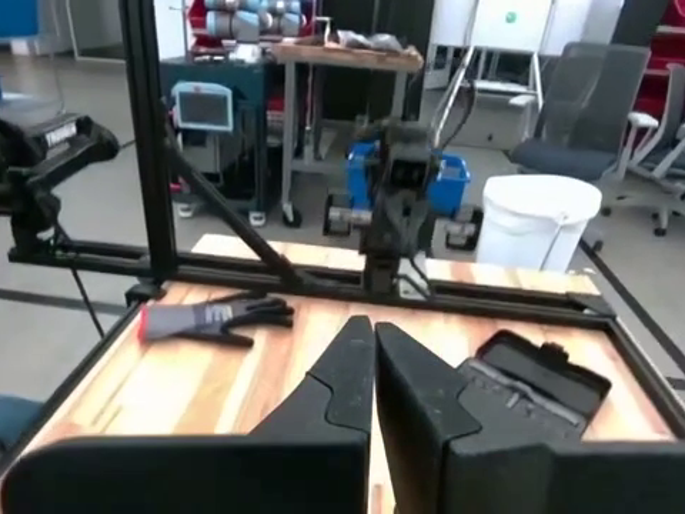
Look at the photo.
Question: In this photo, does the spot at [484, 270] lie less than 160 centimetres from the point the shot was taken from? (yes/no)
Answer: yes

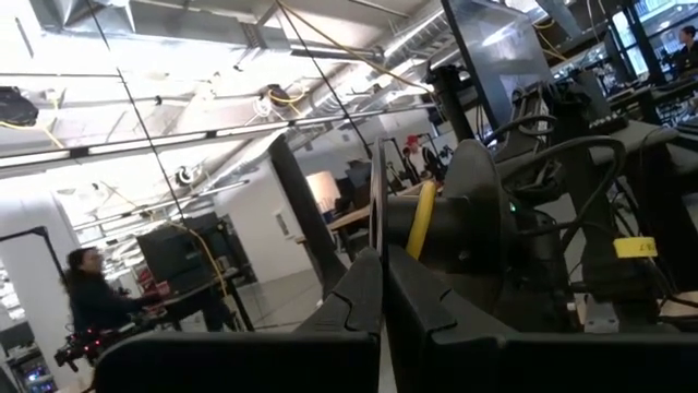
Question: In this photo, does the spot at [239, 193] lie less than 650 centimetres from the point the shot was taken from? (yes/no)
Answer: yes

